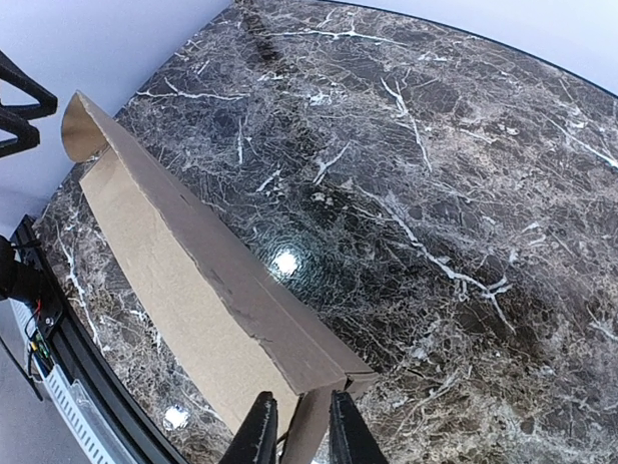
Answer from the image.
Q1. Farther one, the spot at (x=483, y=260) or the spot at (x=87, y=13)? Tell me briefly.
A1. Looks like the spot at (x=87, y=13).

Q2. Is the distance from the camera to the spot at (x=413, y=426) greater than the distance to the spot at (x=431, y=304)?
A2. No.

Q3. How far into the scene is the spot at (x=557, y=4), counting from the camera, in m? A rough figure will do. Tell me briefly.
A3. 0.32m from the camera.

Q4. Are the camera and the spot at (x=408, y=136) less than 0.6m apart?
A4. Yes.

Q5. The spot at (x=432, y=11) — depth, in m? A rough figure will do. Tell me briefly.
A5. 0.47m from the camera.

Q6. How far apart, point to point, are the spot at (x=483, y=260) and the spot at (x=408, y=136), in m? A rough figure will do. Tell me briefly.
A6. ~0.17m

Q7. need distance the spot at (x=413, y=426) to the spot at (x=87, y=13)
(Unit: m) A rough figure will do. Answer in a sentence.
A7. It's about 0.81m.

